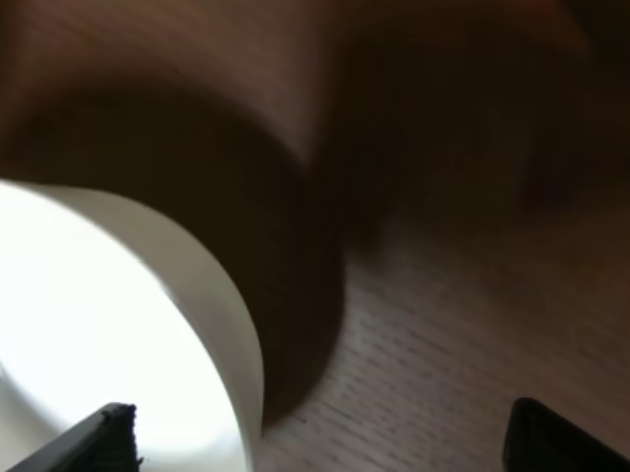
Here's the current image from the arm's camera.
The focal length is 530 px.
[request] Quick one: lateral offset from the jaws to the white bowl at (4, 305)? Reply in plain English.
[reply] I'd say 9.3 cm to the left.
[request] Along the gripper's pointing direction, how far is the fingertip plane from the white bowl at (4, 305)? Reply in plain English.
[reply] 6.5 cm in the pointing direction.
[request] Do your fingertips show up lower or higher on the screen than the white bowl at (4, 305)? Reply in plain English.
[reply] In the photo, the fingertips appear lower than the white bowl at (4, 305).
